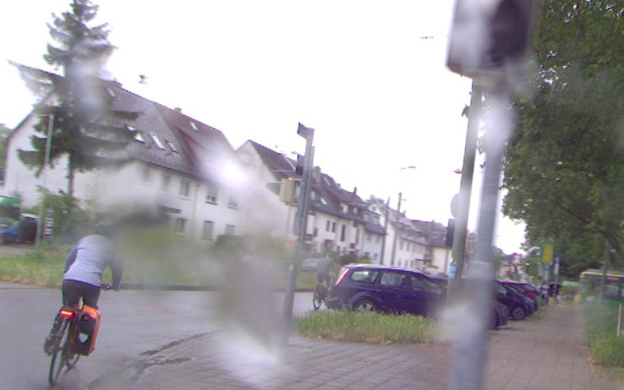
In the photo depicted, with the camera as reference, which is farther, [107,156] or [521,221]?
[107,156]

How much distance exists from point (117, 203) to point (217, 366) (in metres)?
43.7

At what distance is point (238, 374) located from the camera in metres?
9.27

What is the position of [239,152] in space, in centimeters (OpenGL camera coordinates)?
(-761, 425, -8048)

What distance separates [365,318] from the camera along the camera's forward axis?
15179 mm

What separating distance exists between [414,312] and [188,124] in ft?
165

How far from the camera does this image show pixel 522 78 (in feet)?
10.4

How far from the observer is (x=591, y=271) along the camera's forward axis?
57672 millimetres

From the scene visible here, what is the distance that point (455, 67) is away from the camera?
128 inches

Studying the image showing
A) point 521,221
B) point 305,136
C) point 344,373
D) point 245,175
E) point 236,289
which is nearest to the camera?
point 344,373

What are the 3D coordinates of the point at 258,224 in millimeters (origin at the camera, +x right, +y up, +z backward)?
(-5525, -3163, -78902)

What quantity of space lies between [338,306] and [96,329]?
11538 millimetres

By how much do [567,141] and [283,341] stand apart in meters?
11.0

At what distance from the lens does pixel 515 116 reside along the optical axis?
339 centimetres

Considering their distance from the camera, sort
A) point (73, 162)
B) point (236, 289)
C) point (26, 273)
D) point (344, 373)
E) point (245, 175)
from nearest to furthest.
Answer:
point (344, 373), point (26, 273), point (236, 289), point (73, 162), point (245, 175)

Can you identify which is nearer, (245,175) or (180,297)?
(180,297)

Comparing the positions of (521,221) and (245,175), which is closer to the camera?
(521,221)

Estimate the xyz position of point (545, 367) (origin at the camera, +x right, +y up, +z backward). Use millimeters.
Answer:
(4076, -2895, -12081)

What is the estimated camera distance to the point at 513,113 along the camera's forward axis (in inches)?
136

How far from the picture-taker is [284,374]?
30.8ft

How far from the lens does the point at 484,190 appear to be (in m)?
3.43

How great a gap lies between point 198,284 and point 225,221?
42431 mm

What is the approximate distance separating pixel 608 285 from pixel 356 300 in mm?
43550
